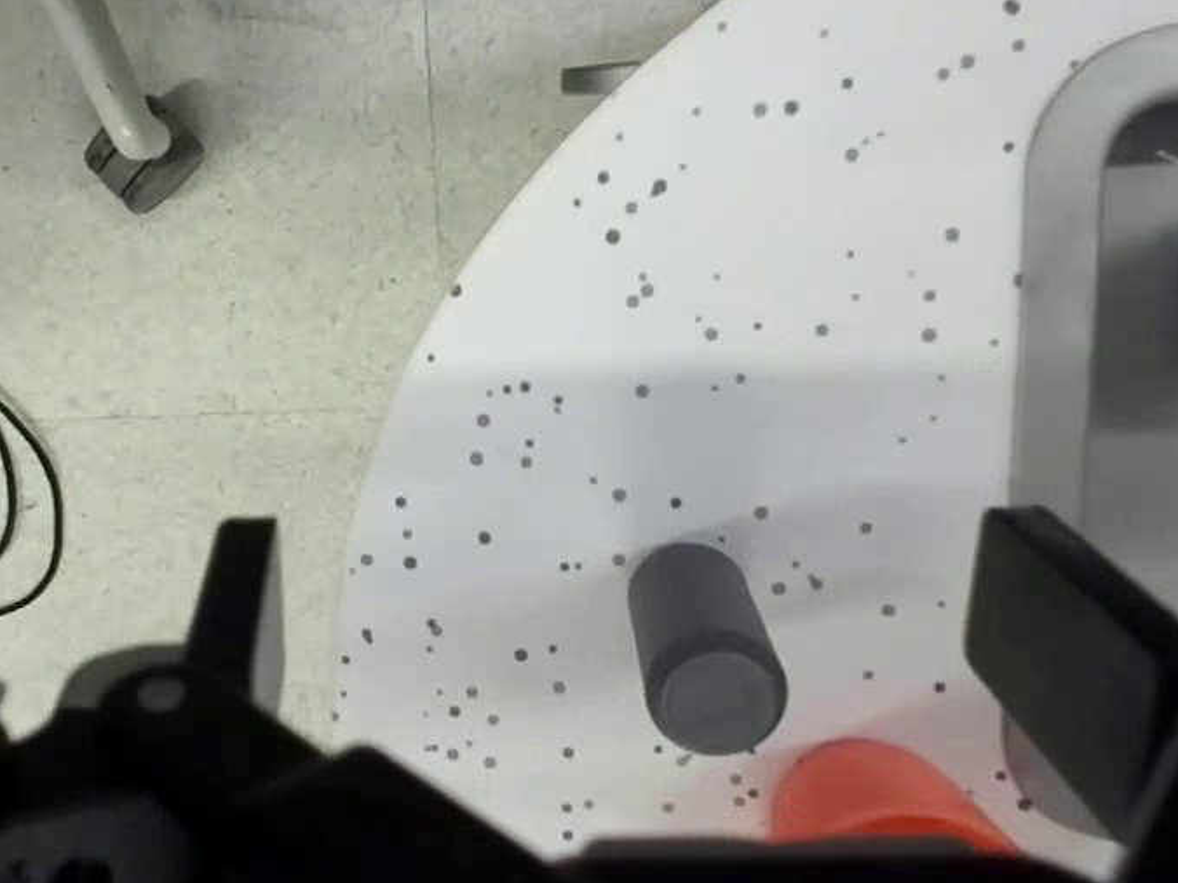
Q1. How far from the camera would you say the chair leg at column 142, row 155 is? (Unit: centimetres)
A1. 79.1 cm

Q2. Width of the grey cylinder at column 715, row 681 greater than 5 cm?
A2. no

